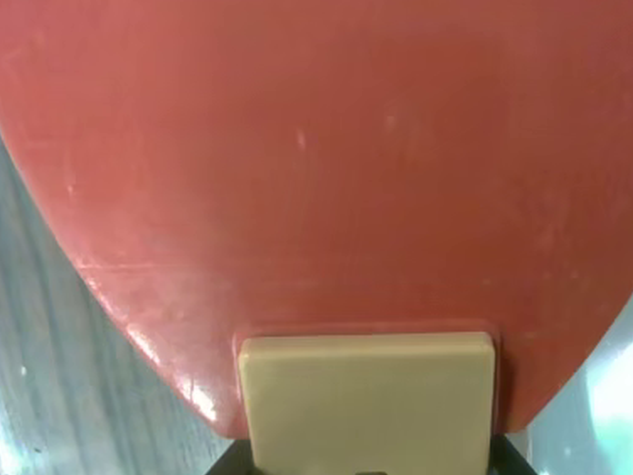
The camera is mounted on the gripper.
1. Distance of the spot at pixel <357, 320> from the lens (millimeters)? Answer in JSON.
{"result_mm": 76}
2. For the spot at pixel <596, 216> and the spot at pixel <29, 233>, which is farther from the camera? Answer in JSON.
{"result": "spot at pixel <29, 233>"}
3. how far is the spot at pixel <357, 320> from the spot at pixel <255, 371> in real life
Answer in millimeters. Answer in JSON.
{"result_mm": 16}
4. How far does the camera sit from the spot at pixel <593, 53> (millimeters)? Answer in JSON.
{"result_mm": 66}
